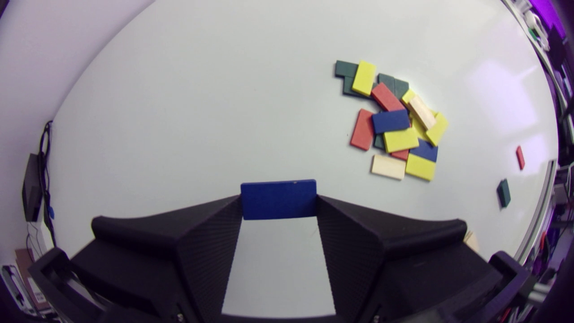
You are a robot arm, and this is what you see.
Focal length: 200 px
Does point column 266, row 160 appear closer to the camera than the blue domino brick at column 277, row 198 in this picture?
No.

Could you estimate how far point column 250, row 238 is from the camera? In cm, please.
19.7 cm.

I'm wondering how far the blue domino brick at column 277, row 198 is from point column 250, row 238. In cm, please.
9.2 cm.

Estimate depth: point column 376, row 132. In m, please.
0.193 m.

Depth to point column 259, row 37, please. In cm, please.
24.2 cm.

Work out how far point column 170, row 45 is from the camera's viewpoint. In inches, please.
10.2 in.

